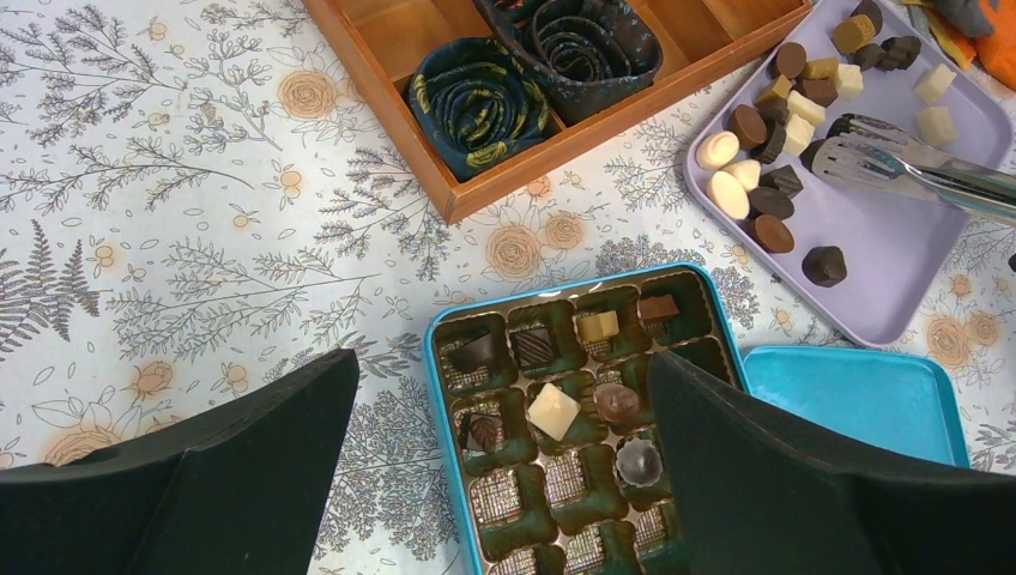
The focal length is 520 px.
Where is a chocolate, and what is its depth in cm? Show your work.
Position in the image: (823, 266)
Edge pixels: (822, 246), (825, 286)
Size in pixels = sqrt((825 - 822)^2 + (286 - 246)^2) = 40 px
Real size: about 3.0 cm
Distance from the camera = focal length * real size / size in pixels = 520 * 3.0 / 40 = 39.0 cm
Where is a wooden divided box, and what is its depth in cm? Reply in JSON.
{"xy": [382, 32], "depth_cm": 37.6}
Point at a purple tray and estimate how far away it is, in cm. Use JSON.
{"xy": [894, 232], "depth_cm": 42.8}
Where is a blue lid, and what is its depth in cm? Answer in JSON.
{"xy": [876, 395], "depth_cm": 38.5}
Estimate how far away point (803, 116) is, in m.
0.419
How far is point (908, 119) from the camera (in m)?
0.464
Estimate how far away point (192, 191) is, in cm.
32.6
